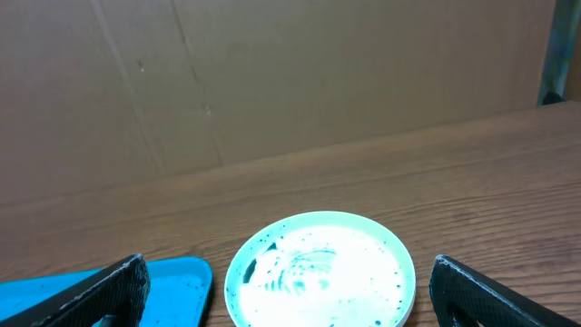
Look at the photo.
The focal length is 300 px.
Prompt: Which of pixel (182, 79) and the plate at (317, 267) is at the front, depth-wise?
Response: The plate at (317, 267).

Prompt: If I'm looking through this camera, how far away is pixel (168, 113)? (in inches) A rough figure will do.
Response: 24 inches.

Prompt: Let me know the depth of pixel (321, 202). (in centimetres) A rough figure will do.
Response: 45 centimetres.

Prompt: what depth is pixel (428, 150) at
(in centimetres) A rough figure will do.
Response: 52 centimetres.

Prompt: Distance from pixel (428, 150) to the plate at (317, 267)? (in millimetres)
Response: 327 millimetres.

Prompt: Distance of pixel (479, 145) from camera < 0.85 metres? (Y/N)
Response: Y.

